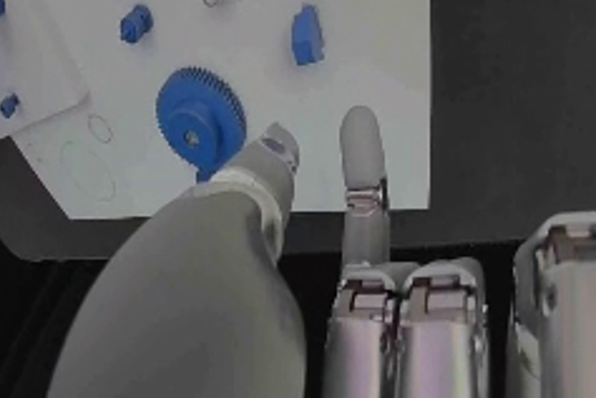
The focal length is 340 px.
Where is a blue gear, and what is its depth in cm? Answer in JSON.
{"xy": [202, 112], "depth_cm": 18.5}
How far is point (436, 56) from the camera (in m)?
0.161
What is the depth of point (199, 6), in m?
0.160
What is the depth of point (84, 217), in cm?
30.9
